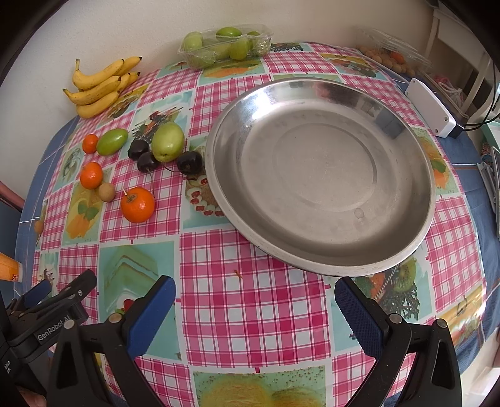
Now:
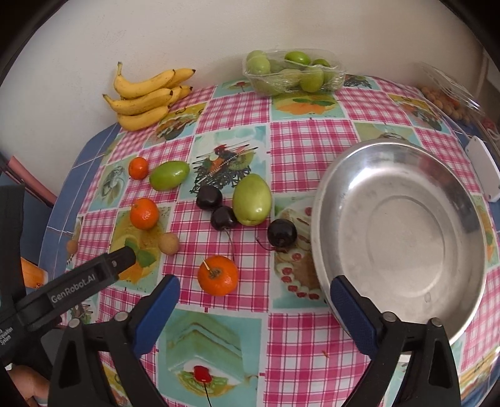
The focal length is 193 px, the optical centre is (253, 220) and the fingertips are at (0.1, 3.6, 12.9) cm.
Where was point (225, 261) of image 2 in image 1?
[142, 190]
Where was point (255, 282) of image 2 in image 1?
[169, 208]
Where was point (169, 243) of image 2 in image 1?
[106, 190]
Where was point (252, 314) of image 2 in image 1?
[166, 237]
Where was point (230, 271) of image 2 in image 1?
[145, 196]
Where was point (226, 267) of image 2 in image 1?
[141, 193]
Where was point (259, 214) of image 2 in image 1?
[170, 149]
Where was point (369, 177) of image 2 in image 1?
[279, 111]
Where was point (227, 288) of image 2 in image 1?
[141, 211]
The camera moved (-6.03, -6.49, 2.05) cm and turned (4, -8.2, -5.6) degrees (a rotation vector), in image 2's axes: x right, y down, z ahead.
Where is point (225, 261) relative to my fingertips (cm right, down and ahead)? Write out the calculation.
Match in image 1: (142, 190)
Lens distortion: too large to triangulate
Estimated depth ≈ 16.6 cm
Right of the camera = (x - centre x) * depth / focal length = (225 - 253) * 16.6 / 193 = -2.4 cm
Down from the camera = (y - centre y) * depth / focal length = (261 - 220) * 16.6 / 193 = 3.5 cm
From the fingertips = (right, down, depth) - fingertips = (-2.4, 3.5, 16.6) - (0.1, 3.6, 12.9) = (-2.5, -0.1, 3.7) cm
Between the fingers? no
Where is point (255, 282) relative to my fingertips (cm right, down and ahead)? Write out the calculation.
Match in image 1: (169, 208)
Lens distortion: small
Without the rotation = (169, 208) rotated by (-4, 8.2, 5.6) degrees = (201, 215)
Parallax in y = 215 - 282 = -67 px
Pixels from centre = 215 - 220 = -5 px
Depth = (focal length * move down - pixels from centre * move ahead) / parallax = (193 * (-6.49) - (-5) * 2.05) / (-67) = (-1252.57 - (-10.25)) / (-67) = -1242.32 / (-67) = 18.5 cm
Right of the camera ≈ 0.2 cm
Down from the camera ≈ 6.2 cm
From the fingertips = (right, down, depth) - fingertips = (0.2, 6.2, 18.5) - (0.1, 3.6, 12.9) = (0.1, 2.6, 5.6) cm
Between the fingers? no
